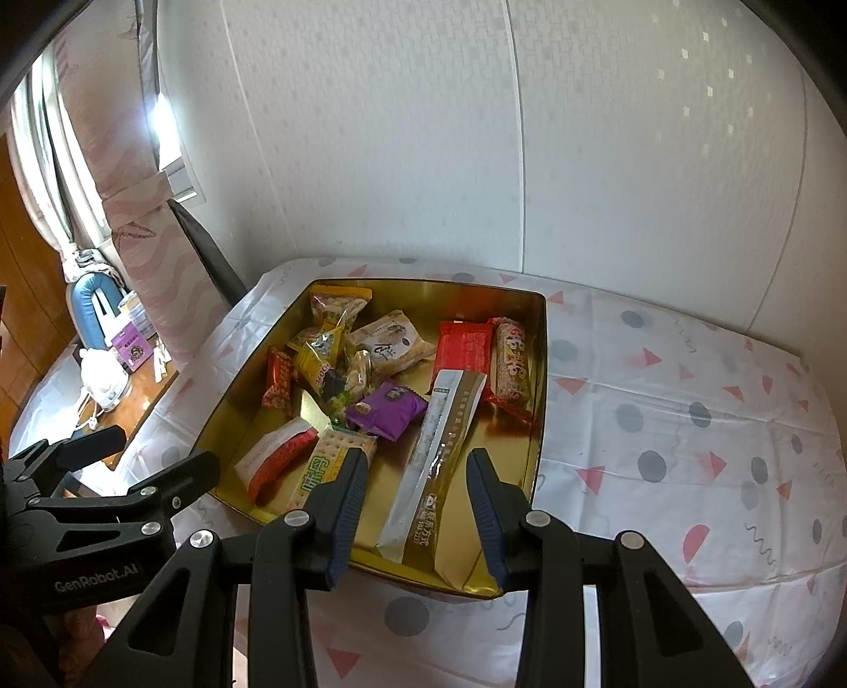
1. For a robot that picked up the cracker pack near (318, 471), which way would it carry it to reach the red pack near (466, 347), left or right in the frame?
Right
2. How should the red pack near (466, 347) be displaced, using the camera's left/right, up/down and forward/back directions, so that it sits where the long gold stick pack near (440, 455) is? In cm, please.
3 centimeters to the left / 9 centimeters down / 9 centimeters back
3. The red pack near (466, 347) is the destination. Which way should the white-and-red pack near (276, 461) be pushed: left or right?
Right
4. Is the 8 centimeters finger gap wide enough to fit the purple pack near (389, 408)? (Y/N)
Y
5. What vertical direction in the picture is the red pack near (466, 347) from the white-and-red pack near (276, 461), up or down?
Up
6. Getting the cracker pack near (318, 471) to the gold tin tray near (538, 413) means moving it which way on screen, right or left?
Right
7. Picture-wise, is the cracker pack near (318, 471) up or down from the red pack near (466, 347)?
Down
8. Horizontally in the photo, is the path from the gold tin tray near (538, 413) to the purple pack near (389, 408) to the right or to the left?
Left
